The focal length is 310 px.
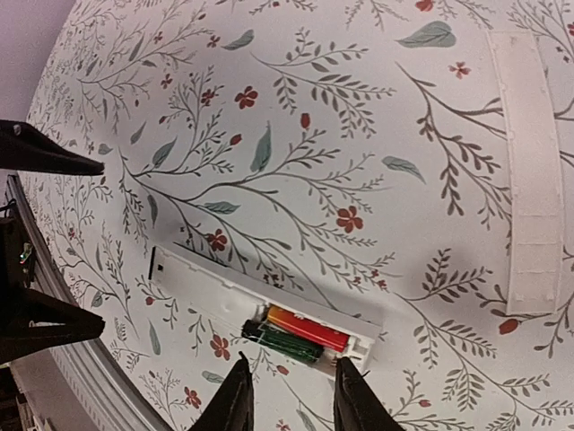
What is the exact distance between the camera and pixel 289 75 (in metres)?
0.18

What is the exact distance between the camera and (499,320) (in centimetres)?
12.0

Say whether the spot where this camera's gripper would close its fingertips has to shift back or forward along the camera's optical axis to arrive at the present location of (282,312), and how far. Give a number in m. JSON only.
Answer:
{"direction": "forward", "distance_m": 0.056}

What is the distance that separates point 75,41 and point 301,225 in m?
0.49

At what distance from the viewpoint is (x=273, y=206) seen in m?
0.18

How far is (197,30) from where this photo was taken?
0.718 feet

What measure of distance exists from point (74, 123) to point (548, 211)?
462 millimetres

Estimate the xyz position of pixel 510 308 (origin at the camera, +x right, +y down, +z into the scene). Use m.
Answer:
(0.108, 0.046, 0.117)

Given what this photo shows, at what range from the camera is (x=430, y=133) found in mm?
140

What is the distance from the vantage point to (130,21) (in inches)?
10.83

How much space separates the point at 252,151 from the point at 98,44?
12.60 inches

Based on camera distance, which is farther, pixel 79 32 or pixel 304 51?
pixel 79 32

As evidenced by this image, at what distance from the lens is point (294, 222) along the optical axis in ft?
0.56

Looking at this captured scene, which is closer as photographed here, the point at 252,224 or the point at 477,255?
the point at 477,255

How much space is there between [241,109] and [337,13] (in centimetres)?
9.0

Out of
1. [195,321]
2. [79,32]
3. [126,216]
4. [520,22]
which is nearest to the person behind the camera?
[520,22]

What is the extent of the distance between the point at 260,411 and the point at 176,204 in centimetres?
15.9

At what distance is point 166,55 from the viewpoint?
0.770 ft

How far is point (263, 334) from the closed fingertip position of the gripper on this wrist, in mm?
54

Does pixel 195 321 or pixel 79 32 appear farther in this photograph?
pixel 79 32

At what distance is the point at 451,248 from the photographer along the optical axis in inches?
5.26

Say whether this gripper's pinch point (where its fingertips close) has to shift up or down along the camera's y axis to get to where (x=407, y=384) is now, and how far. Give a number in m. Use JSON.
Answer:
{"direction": "down", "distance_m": 0.039}

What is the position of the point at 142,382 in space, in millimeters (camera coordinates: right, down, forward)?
(-136, 157, 233)

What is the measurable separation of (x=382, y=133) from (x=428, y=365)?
12.4cm

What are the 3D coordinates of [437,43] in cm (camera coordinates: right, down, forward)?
(8.2, -9.4, 13.8)

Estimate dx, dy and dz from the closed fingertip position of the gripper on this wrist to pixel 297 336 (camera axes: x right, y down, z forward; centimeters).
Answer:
(0.3, 0.9, 5.1)

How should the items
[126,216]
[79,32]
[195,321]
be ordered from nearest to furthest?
[195,321]
[126,216]
[79,32]
